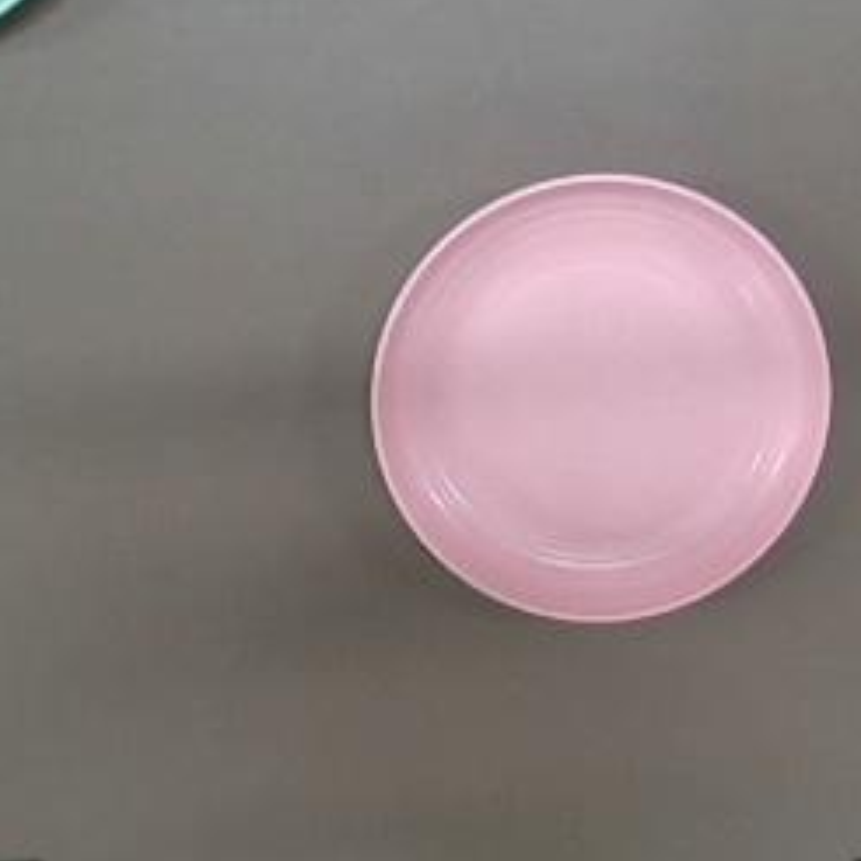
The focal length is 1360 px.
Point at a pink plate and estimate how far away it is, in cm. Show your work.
Pixel: (603, 372)
Endpoints: (372, 399), (827, 399)
Apparent span = 827 - 372 = 455 px
Physical span ~ 19.6 cm
Distance = focal length * physical span / apparent span = 1360 * 19.6 / 455 = 58.6 cm
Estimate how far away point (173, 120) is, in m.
0.57
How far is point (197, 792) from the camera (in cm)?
63.9
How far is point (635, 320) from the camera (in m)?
0.60
